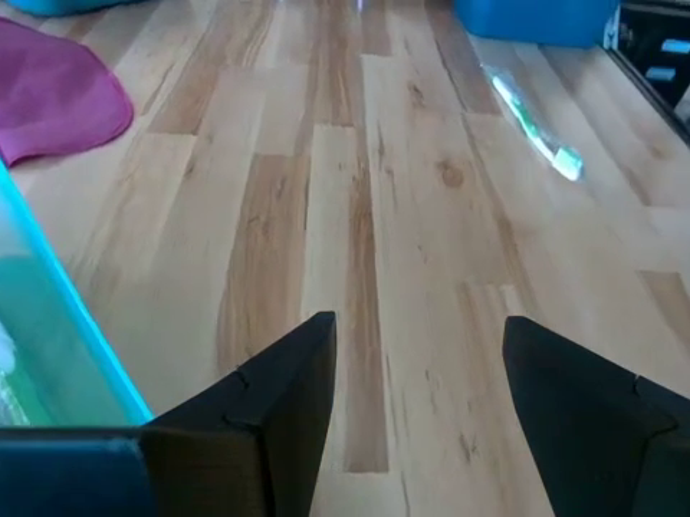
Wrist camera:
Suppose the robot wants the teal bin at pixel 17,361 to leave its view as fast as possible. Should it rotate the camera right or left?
right
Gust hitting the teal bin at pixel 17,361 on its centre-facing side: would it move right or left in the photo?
left
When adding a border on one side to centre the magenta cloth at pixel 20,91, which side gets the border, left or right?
left
